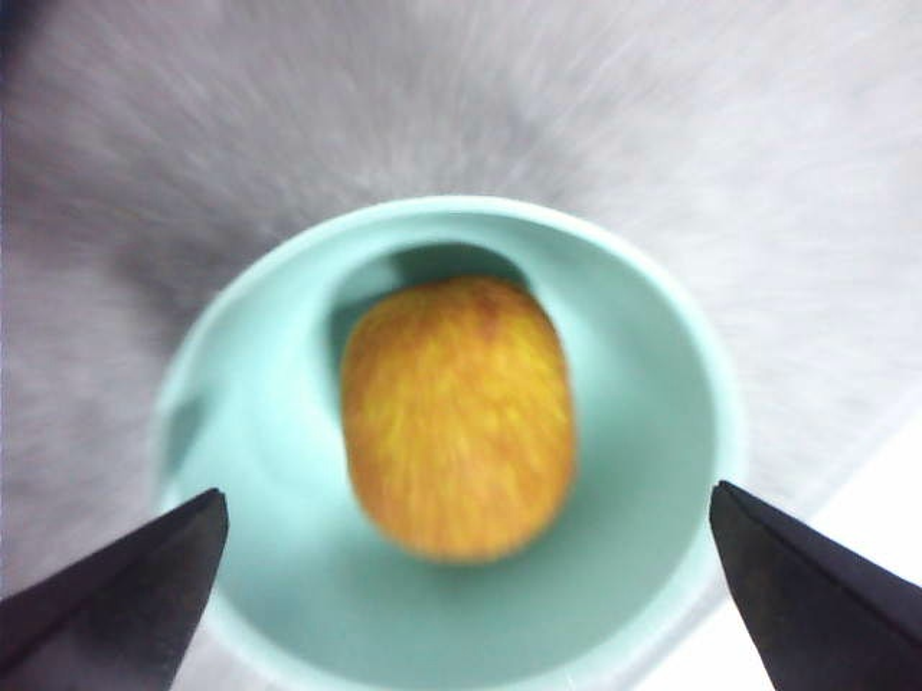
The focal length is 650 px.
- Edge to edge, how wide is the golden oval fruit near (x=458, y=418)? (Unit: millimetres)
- Approximately 57 mm.
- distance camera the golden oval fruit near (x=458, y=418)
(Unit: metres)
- Approximately 0.146 m.
